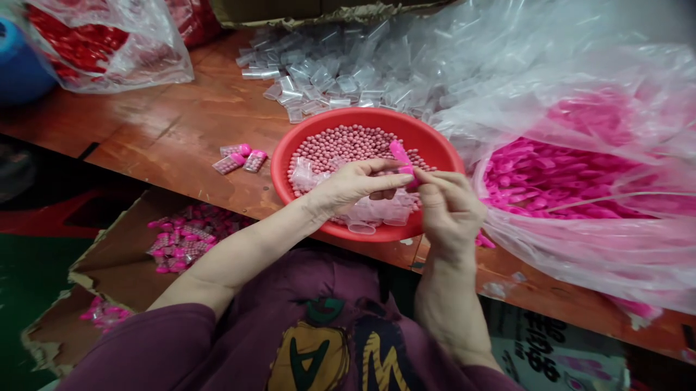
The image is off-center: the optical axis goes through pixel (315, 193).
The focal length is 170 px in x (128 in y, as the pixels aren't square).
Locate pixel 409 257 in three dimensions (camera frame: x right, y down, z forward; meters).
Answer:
(0.196, 0.179, 0.359)

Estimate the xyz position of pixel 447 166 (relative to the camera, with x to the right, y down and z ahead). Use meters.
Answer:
(0.241, -0.065, 0.315)

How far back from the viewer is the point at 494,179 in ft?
1.339

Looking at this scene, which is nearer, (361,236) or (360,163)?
(360,163)

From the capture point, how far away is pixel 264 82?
0.513 meters

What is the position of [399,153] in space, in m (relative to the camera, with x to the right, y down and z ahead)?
(0.099, -0.062, 0.204)

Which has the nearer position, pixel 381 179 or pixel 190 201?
pixel 381 179

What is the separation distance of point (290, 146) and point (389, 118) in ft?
0.701

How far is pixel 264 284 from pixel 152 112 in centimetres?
64.1

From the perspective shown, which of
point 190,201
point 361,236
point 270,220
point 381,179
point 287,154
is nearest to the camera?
point 381,179

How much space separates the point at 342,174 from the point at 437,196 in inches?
4.32

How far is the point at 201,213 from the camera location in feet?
2.277

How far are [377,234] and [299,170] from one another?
0.664 ft

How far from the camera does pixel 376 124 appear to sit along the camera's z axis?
1.183 feet

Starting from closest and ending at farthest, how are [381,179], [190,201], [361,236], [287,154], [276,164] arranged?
[381,179], [361,236], [276,164], [287,154], [190,201]

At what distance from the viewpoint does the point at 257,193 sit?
1.287 feet

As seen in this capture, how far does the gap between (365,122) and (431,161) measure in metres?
0.171

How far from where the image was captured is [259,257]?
22.2 centimetres

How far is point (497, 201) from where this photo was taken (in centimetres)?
36.0

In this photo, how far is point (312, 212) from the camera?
214mm

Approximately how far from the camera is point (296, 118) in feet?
1.500

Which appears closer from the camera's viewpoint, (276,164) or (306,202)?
(306,202)

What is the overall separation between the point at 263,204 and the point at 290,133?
0.672ft
